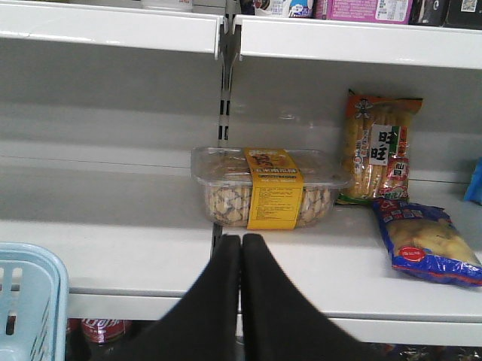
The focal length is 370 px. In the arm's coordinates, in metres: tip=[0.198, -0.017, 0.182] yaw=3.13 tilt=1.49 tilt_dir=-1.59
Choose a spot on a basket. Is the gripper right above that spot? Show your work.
Basket: pixel (30, 301)
Where the gripper would land: below the picture
Offset right in the picture: about -0.190 m
Offset up in the picture: about 0.189 m
Picture right, in the arm's axes = (cos(yaw), sin(yaw)) = (cos(3.13), sin(3.13)) = (-1.000, 0.012)
Picture up, in the arm's axes = (-sin(yaw), cos(yaw)) = (-0.012, -1.000)
Move = offset right * picture right + offset up * picture up = -0.190 * (-1.000, 0.012) + 0.189 * (-0.012, -1.000) = (0.188, -0.191) m
Target = tip + move = (0.198, -0.017) + (0.188, -0.191) = (0.386, -0.208) m
Distance to move = sqrt(0.188^2 + (-0.191)^2) = 0.268 m
Lined up (within 0.02 m)? 0.268 >= 0.02, so no
